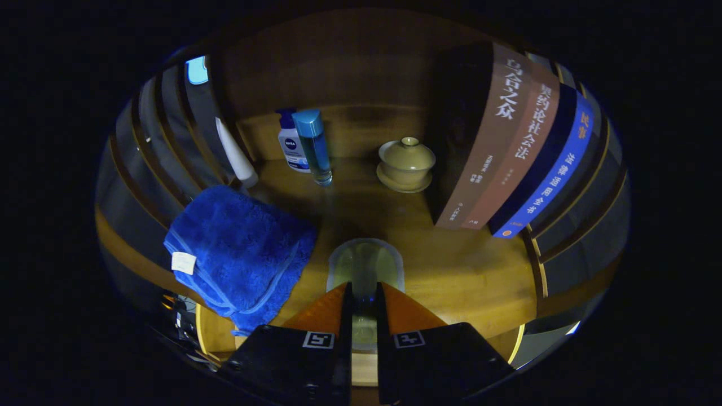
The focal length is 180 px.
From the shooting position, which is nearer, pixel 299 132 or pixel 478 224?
pixel 299 132

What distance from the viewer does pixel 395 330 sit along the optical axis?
67mm

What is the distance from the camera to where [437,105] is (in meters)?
0.226

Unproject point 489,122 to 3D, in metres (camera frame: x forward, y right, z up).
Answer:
(0.106, 0.098, 0.080)

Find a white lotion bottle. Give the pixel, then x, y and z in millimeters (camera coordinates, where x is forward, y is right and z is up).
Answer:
(290, 145), at (263, -120, 119)

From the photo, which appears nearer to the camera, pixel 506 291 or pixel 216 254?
pixel 216 254

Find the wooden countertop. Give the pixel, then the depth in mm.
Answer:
(467, 276), 194 mm

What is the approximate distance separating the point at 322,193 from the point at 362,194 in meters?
0.063

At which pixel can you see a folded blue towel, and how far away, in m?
[240,248], 0.159 m

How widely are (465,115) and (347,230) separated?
21.2 centimetres

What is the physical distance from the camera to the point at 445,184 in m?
0.212

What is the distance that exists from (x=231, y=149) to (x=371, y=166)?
0.836ft

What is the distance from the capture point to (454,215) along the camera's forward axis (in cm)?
21.6

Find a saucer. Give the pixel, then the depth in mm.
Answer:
(403, 188), 273 mm

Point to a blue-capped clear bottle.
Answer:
(313, 148)

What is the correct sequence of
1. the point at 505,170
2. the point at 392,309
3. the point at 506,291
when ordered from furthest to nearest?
the point at 506,291 > the point at 505,170 > the point at 392,309

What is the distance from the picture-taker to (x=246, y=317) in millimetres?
135

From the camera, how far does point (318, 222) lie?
25.3cm

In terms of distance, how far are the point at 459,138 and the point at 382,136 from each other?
0.159 m

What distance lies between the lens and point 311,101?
0.238 m

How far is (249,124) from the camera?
0.270m

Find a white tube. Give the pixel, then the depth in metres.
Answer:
(237, 153), 0.246 metres

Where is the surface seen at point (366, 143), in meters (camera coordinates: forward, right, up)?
(0.310, 0.001, 0.137)
